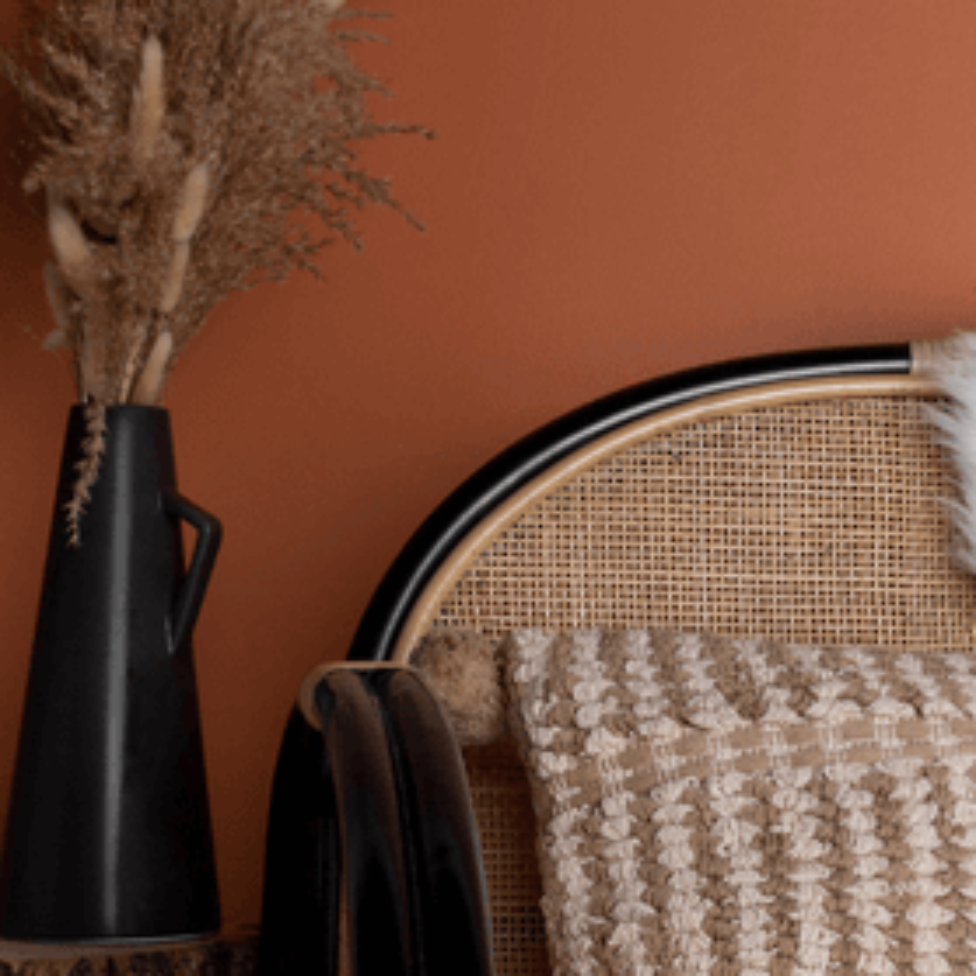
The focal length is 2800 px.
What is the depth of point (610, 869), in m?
1.41
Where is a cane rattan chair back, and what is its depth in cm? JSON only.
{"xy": [701, 561], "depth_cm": 162.7}
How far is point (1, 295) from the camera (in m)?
1.79
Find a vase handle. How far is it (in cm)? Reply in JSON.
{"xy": [194, 568], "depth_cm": 158.9}
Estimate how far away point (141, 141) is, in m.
1.53
